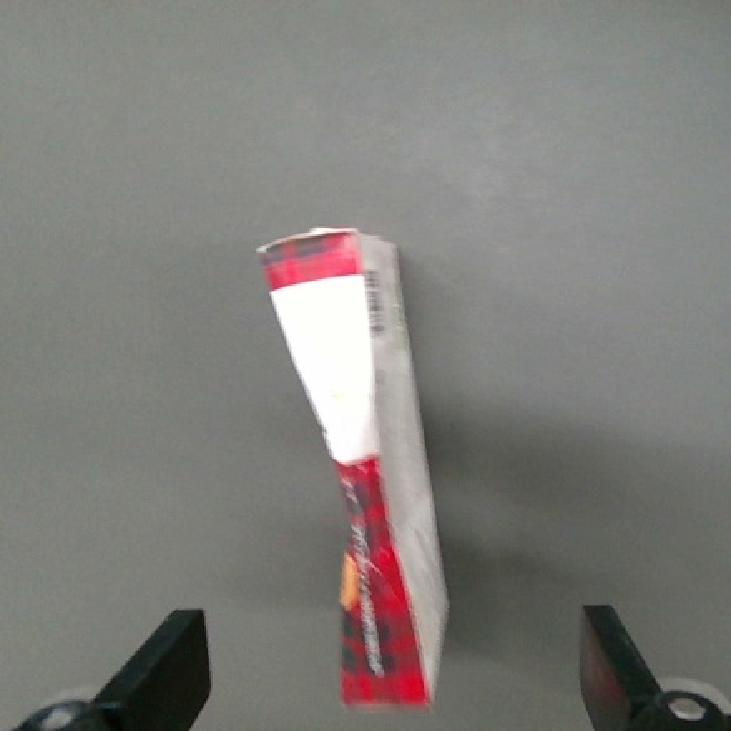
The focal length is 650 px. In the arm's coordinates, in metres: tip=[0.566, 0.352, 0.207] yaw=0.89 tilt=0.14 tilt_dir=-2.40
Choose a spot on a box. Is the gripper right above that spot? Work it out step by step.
Box: pixel (363, 482)
Going straight down, the gripper lands at: (464, 444)
Error right in the image ≈ -0.034 m
Error up in the image ≈ 0.005 m, ignoring height (the point only appears below the landing spot because of the viewpoint)
Image right, in the arm's axes = (cos(yaw), sin(yaw)) = (cos(0.89), sin(0.89)) = (0.629, 0.777)
Image up, in the arm's axes = (-sin(yaw), cos(yaw)) = (-0.777, 0.629)
Move = error right × image right + error up × image up = -0.034 × (0.629, 0.777) + 0.005 × (-0.777, 0.629) = (-0.025, -0.023) m
New position = tip + move = (0.566, 0.352) + (-0.025, -0.023) = (0.541, 0.329) m
Length of the move = √((-0.025)² + (-0.023)²) = 0.034 m
Lined up (within 0.02 m)? 0.034 ≥ 0.02, so no
